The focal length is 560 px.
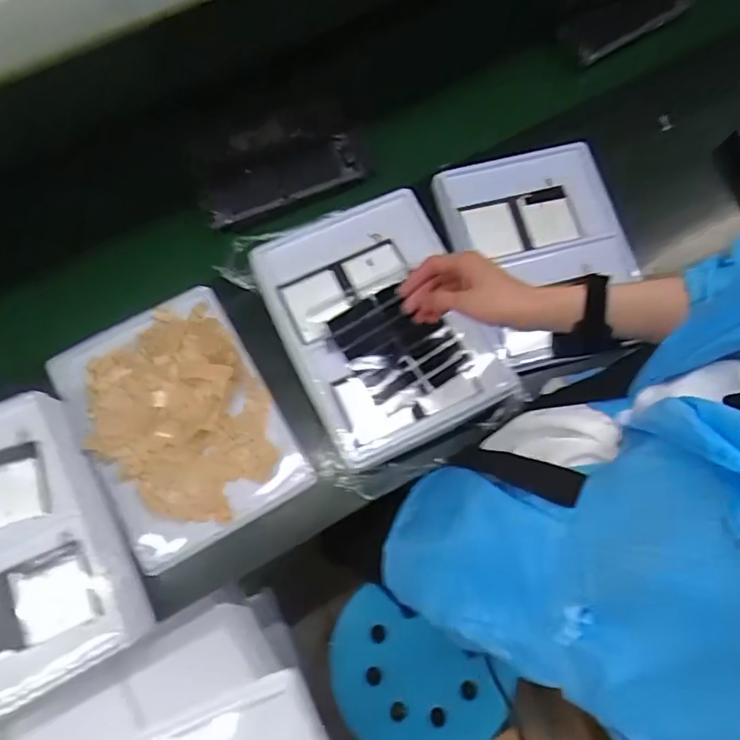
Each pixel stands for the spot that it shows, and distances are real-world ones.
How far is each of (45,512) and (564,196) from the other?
2.772 feet

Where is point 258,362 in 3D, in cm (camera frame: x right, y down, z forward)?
(-15.8, -1.0, 79.4)

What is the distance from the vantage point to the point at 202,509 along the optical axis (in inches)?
29.09

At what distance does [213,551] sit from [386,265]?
1.452 ft

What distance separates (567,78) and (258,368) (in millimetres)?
705

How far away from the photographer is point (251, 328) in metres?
0.814

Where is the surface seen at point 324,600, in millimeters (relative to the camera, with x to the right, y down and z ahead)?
(-111, 564, 1366)

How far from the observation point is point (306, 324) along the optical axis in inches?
29.70

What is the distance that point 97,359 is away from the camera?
79.1 centimetres

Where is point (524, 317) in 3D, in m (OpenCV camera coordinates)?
(0.156, -0.053, 0.571)

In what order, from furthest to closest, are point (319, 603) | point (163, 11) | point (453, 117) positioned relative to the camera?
point (319, 603)
point (453, 117)
point (163, 11)

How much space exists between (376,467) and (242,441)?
188mm

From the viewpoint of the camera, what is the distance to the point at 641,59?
976 millimetres

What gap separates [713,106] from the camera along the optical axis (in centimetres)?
110.3

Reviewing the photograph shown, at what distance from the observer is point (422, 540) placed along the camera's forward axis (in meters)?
0.682

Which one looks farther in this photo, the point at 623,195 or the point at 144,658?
the point at 623,195

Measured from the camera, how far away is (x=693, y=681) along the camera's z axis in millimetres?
228

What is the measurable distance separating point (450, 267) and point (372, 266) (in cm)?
19.7

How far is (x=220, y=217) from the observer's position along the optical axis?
85.4 centimetres

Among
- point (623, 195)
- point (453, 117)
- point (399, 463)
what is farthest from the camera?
point (623, 195)

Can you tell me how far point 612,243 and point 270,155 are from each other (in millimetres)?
559

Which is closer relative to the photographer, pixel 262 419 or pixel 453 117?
pixel 262 419
